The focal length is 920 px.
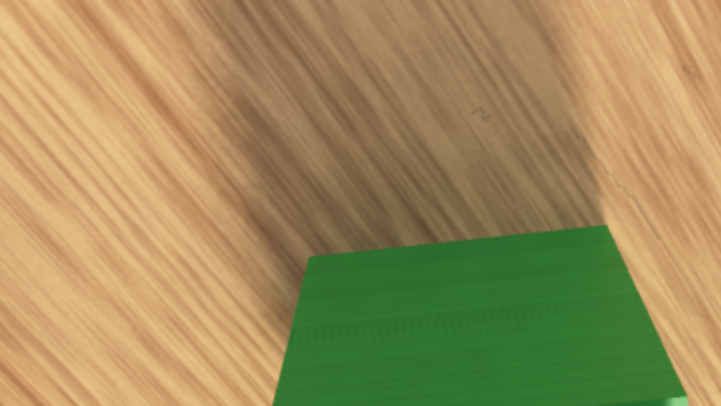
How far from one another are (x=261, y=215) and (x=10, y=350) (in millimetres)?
50

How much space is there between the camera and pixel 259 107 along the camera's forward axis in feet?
0.458

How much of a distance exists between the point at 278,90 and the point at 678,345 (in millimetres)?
78

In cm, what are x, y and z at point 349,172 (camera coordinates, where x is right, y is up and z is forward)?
(-0.2, 0.5, 14.3)

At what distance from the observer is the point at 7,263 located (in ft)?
0.498

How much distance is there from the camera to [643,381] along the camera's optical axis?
0.103 metres

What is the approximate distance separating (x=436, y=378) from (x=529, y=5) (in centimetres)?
5.6

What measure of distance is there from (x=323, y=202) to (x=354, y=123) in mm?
14

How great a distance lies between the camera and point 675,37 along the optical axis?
13.2 centimetres

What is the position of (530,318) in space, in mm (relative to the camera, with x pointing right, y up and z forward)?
(22, -15, 120)

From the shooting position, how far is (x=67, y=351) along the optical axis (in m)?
0.158

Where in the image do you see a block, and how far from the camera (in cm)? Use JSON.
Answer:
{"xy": [470, 376], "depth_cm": 10.9}

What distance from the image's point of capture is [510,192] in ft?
0.467

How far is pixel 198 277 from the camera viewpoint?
151mm

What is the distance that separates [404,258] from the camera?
0.143m
